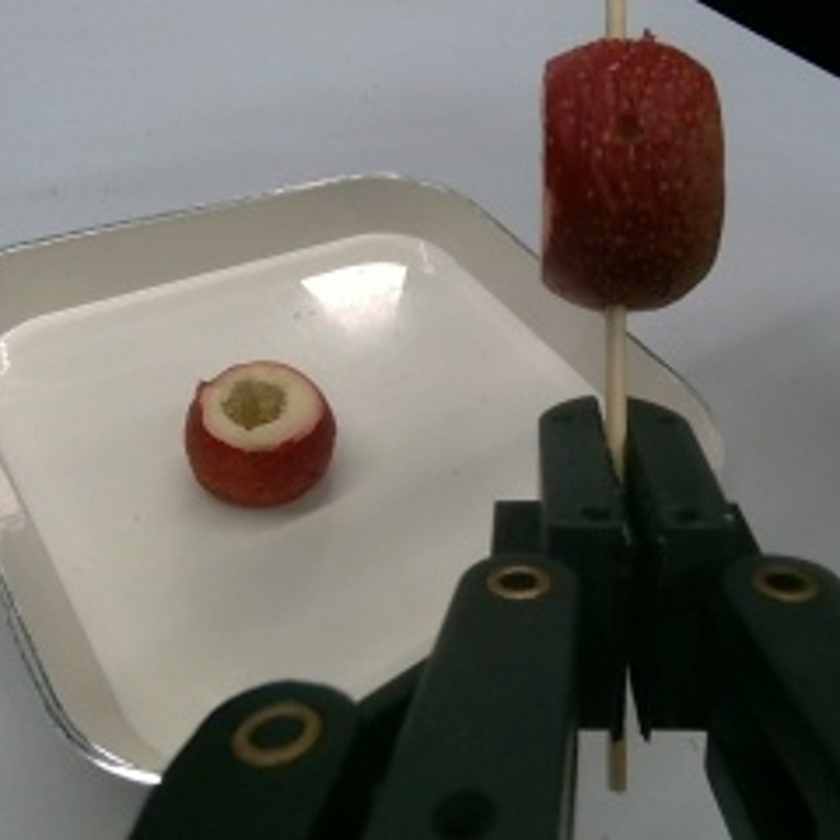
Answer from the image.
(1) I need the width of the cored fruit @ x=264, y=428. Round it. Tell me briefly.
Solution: A grasp on the cored fruit @ x=264, y=428 requires a jaw opening of about 1 in.
